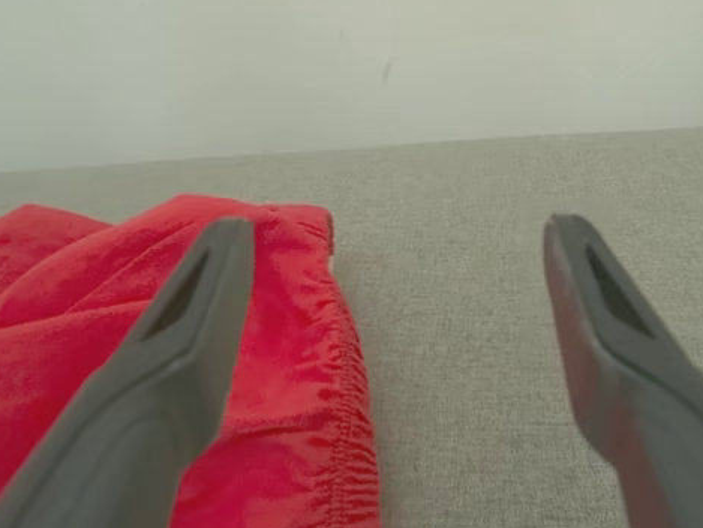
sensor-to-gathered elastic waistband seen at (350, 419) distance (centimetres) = 18.5
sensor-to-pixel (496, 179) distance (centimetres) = 38.1
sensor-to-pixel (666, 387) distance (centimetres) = 7.6
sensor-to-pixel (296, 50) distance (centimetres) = 59.3
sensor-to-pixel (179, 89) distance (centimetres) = 63.2
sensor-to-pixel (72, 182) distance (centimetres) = 48.0
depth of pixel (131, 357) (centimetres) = 8.7
